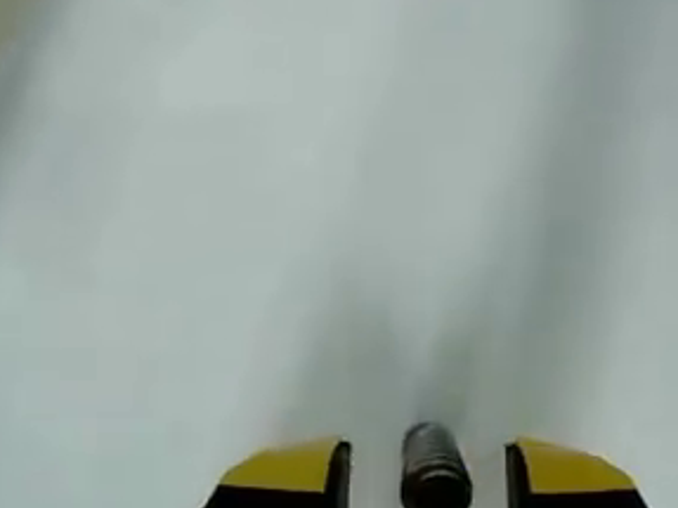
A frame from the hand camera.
distance from camera to the upright metal pin at [433, 478] (cm)? No need to be exact. Say it as you would aloud. -> Ten centimetres
how far is the surface at [331, 5] from the upright metal pin at [433, 478] in real life
Use cm. No need to be exact. Say it as you would aloud. -> Eighteen centimetres
Depth check: is the surface at [166, 72] in front of the surface at [487, 235] from the camera's point of view? (yes/no) -> No
From where this photo was taken, how far away is the surface at [211, 176] (cm)? No need to be exact. Say it as you would aloud. -> Eighteen centimetres
how far away is the surface at [421, 502] from the camera in this shot
Use cm. No need to be exact. Say it as you would aloud. -> Nine centimetres
How far back from the lens is the surface at [164, 443] (cm)? No need to be exact. Say it as you would aloud. -> Sixteen centimetres
